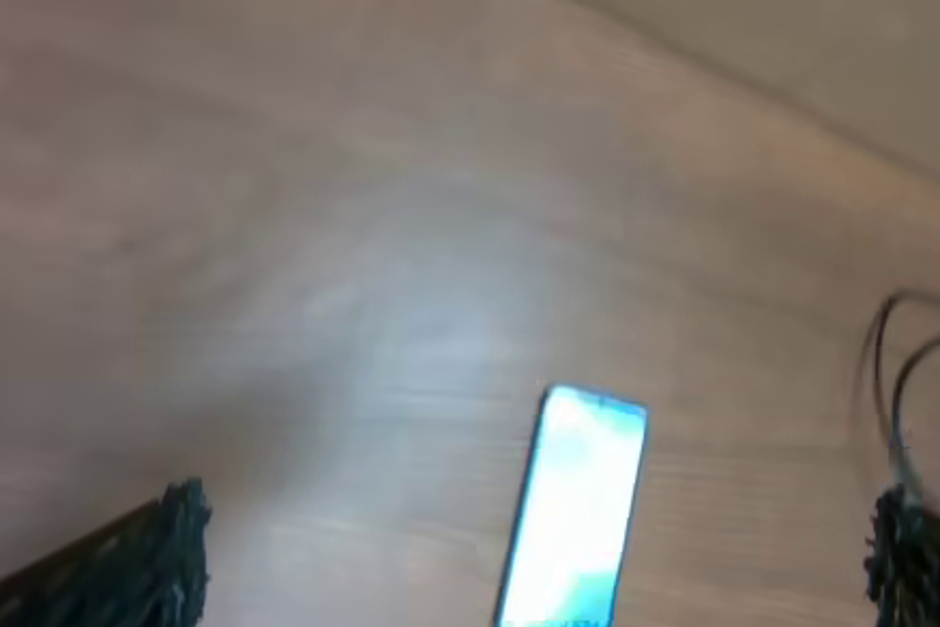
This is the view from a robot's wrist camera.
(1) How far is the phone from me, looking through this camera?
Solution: 434 mm
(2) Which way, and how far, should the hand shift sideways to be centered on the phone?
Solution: right: 9 mm
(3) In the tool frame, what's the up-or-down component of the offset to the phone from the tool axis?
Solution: down: 282 mm
